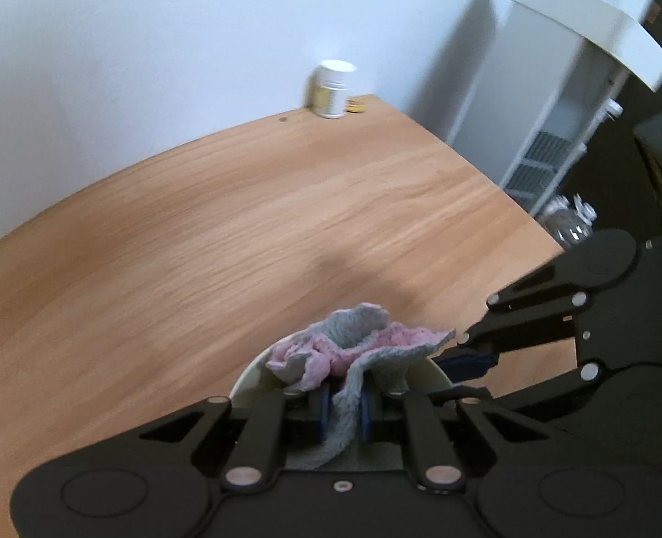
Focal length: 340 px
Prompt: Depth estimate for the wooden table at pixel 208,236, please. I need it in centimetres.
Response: ~26.7 cm

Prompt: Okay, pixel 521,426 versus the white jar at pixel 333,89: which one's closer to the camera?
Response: Pixel 521,426

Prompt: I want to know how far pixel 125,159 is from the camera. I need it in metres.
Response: ~0.292 m

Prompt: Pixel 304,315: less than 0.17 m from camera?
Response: No

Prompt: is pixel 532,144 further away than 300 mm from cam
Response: Yes

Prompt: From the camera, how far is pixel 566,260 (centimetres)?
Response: ~13.8 cm

